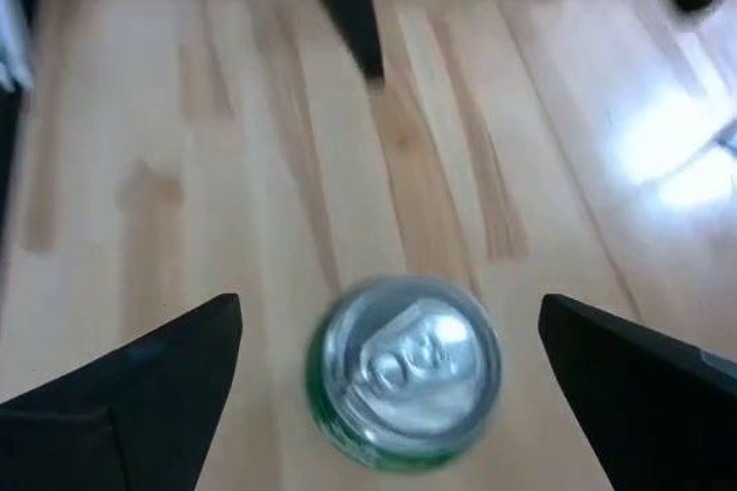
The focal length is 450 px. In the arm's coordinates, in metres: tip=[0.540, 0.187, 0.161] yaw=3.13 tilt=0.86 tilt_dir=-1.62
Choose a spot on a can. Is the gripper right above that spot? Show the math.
Can: at (404, 367)
Spot straight below the gripper: (392, 344)
Gap right in the image ≈ 0.004 m
Gap up in the image ≈ -0.007 m
Image right, in the arm's axes = (cos(yaw), sin(yaw)) = (cos(3.13), sin(3.13)) = (-1.000, 0.012)
Image up, in the arm's axes = (-sin(yaw), cos(yaw)) = (-0.012, -1.000)
Move = gap right × image right + gap up × image up = 0.004 × (-1.000, 0.012) + (-0.007) × (-0.012, -1.000) = (-0.004, 0.007) m
New position = tip + move = (0.540, 0.187) + (-0.004, 0.007) = (0.536, 0.194) m
Distance to move = √((-0.004)² + 0.007²) = 0.008 m
Lined up (within 0.02 m)? 0.008 < 0.02, so yes
